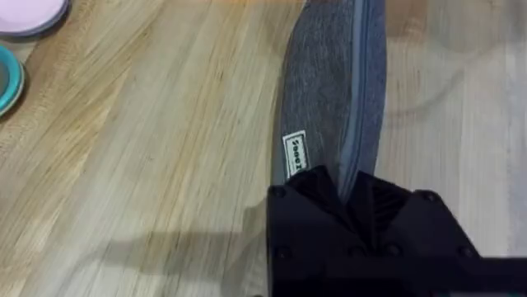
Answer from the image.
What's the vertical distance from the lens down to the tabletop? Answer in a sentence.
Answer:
The camera is at 25.1 cm.
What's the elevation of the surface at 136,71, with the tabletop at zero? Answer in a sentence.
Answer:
Its height is 0.0 cm.
